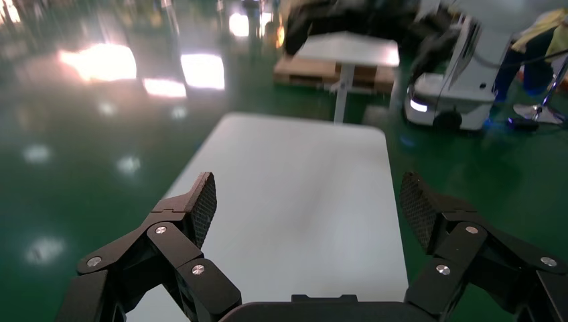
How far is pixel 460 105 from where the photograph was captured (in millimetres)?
1952

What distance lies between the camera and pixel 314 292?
0.523 meters

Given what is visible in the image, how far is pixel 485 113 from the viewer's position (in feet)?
6.425

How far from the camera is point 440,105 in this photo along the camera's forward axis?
198.3 cm
